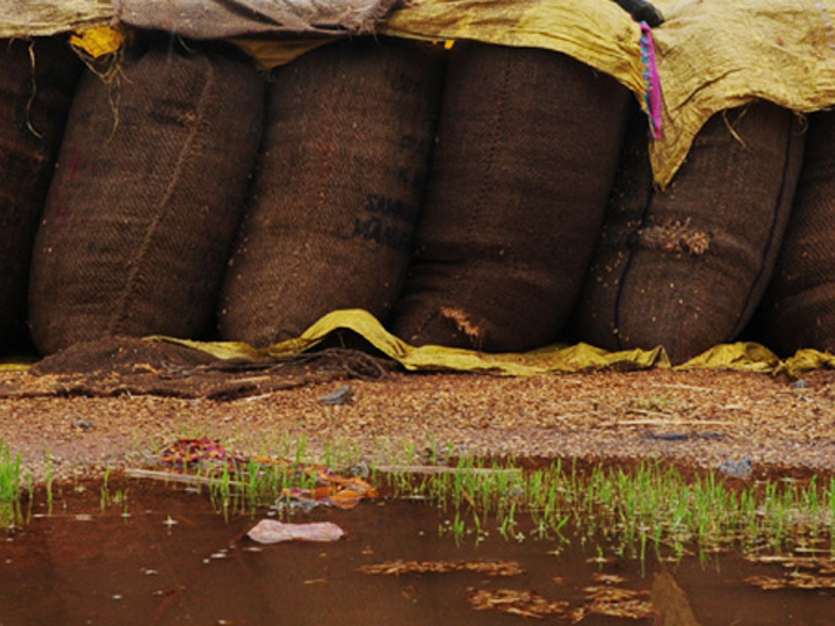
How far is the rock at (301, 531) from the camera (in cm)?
302.2
